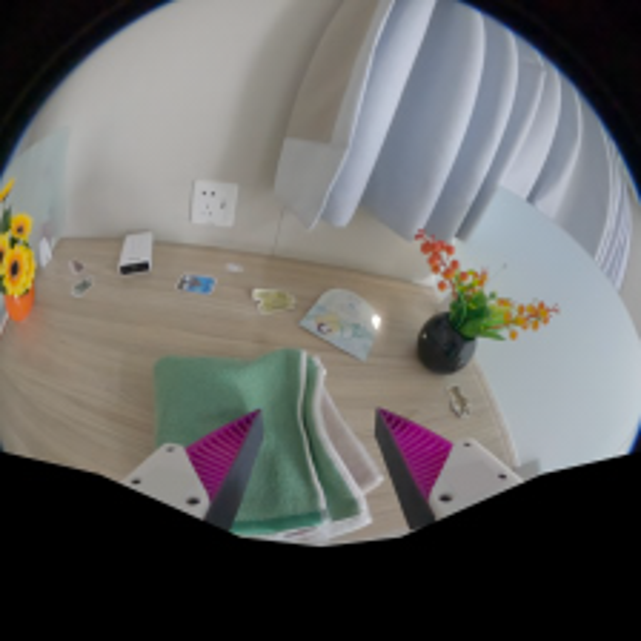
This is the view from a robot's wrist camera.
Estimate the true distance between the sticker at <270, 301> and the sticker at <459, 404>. My estimate is 0.356 m.
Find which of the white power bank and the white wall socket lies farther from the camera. The white wall socket lies farther out.
